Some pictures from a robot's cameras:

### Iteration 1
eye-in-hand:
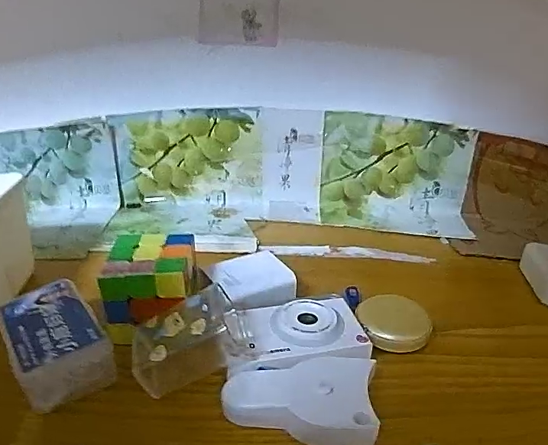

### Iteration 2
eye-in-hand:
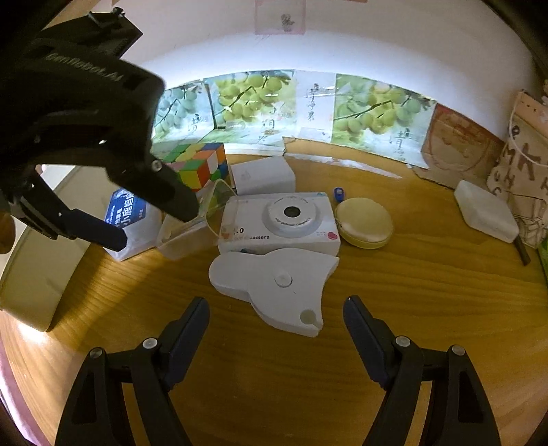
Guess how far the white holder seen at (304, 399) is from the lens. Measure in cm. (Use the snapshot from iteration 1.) 23.0 cm
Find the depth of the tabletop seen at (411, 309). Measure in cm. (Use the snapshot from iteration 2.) 13.0 cm

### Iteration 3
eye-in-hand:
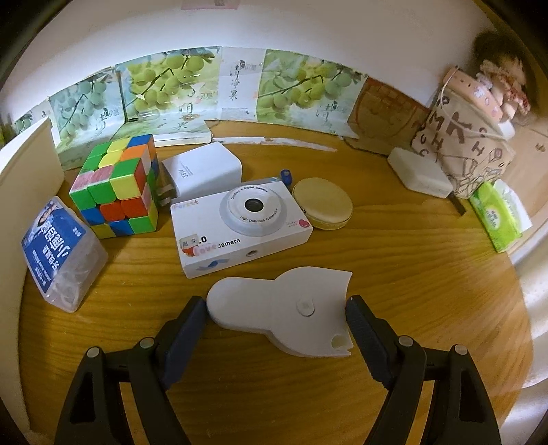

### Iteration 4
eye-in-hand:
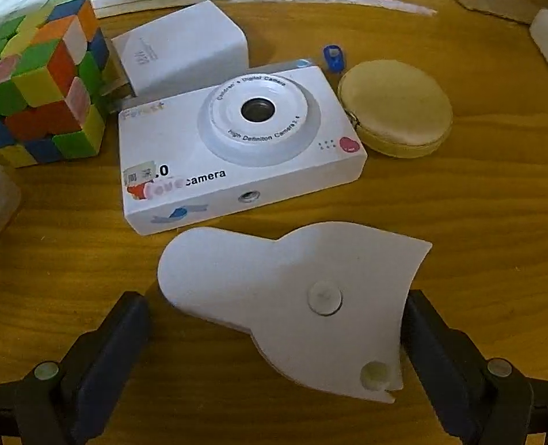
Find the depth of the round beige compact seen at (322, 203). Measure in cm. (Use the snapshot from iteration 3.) 16.5 cm

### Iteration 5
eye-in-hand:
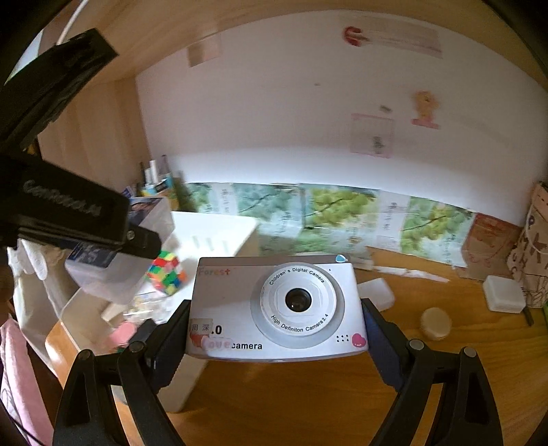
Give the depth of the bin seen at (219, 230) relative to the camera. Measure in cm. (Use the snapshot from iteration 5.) 37.3 cm

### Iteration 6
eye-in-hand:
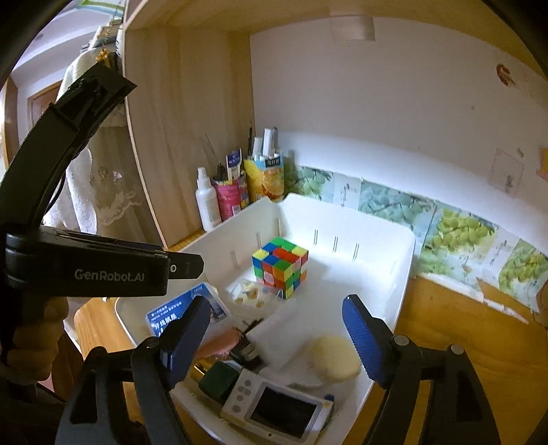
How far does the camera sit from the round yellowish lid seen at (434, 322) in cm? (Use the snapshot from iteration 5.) 21.7 cm
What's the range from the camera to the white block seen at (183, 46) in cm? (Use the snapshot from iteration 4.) 13.9 cm
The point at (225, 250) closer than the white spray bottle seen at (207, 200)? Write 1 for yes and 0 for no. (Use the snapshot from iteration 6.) 1
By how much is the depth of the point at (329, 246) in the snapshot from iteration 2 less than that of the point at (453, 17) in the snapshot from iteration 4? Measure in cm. 4.5 cm
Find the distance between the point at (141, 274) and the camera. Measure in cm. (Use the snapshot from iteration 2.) 15.6 cm
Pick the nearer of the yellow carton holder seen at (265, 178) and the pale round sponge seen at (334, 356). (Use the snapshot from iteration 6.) the pale round sponge
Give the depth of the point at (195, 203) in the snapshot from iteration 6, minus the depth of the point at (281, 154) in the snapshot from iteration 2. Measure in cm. 15.4 cm
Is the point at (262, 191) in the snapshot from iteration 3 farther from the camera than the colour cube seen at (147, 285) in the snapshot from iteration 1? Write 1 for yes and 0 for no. 0
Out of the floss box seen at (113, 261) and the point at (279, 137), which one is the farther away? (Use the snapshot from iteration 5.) the point at (279, 137)
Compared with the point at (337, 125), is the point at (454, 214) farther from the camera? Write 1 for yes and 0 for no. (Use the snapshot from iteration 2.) 0
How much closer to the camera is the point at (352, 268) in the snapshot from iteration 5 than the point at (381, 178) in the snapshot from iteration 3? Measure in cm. 12.6 cm
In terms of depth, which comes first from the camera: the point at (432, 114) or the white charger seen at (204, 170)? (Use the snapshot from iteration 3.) the white charger seen at (204, 170)
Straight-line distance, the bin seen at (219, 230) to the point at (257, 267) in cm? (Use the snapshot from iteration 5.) 28.0 cm
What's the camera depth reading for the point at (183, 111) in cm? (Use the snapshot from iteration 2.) 31.6 cm
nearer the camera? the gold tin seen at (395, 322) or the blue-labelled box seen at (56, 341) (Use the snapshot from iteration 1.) the blue-labelled box
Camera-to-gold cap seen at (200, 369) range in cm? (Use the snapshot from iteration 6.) 17.7 cm
